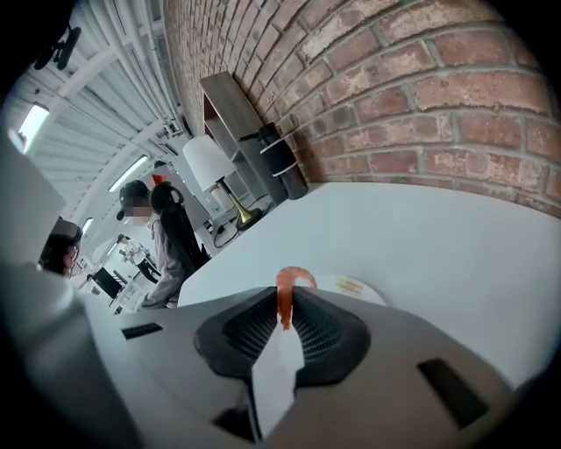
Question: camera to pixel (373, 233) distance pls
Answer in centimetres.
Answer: 18.8 cm

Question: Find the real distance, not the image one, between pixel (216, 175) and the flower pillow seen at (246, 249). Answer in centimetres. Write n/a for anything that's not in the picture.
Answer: n/a

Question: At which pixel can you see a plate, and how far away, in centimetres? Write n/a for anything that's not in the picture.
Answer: (345, 288), 13.6 cm

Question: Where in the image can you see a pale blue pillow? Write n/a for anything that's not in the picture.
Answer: n/a

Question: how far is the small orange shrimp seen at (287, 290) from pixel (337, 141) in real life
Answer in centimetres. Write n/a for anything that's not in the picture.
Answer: 35.8 cm

